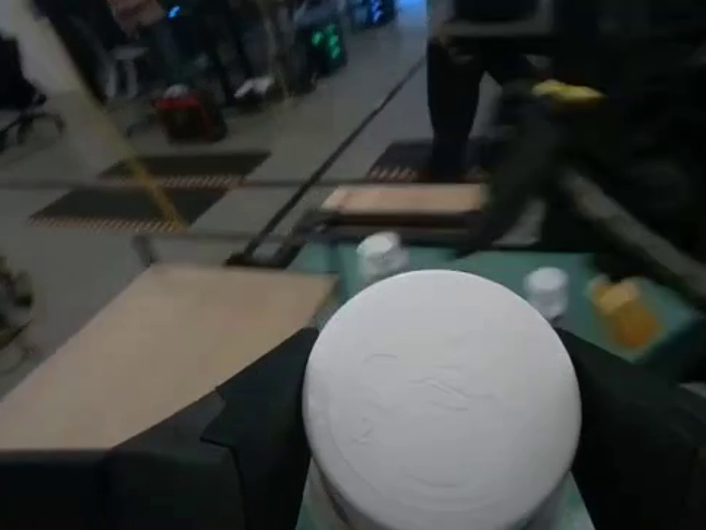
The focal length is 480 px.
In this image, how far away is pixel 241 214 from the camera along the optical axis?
293.1 cm

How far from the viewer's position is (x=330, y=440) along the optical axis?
7.7 centimetres

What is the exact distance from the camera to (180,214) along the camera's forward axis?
3087 millimetres

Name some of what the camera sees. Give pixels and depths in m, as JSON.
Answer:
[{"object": "white cap", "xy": [440, 386], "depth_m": 0.079}]

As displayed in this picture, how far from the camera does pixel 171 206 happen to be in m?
3.210

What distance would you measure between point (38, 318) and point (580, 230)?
2.825 m

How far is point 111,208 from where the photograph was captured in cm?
344.0

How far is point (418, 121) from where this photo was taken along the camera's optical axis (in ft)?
11.428

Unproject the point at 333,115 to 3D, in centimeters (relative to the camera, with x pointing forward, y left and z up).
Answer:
(399.4, 15.6, 124.1)

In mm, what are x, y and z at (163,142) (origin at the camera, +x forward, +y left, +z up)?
(4368, 1669, 1092)

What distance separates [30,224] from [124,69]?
6.226 feet

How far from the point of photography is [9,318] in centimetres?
255.6

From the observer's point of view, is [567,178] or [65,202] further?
[65,202]

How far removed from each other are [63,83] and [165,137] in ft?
4.377

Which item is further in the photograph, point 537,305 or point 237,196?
point 237,196

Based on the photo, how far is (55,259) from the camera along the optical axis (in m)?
2.975

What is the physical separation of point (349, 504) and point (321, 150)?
11.350 ft

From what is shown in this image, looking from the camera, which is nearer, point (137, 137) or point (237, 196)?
point (237, 196)
